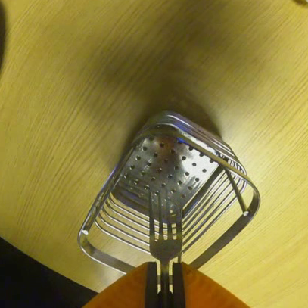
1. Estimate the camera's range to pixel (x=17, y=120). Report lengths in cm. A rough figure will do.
23cm.
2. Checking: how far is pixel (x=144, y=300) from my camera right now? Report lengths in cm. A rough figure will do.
9cm.
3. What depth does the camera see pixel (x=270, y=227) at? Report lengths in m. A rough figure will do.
0.22m.
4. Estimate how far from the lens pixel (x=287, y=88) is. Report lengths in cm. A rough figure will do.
18cm.
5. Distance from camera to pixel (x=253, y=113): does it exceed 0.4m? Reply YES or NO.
NO.
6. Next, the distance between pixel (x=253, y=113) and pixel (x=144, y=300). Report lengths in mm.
171mm.
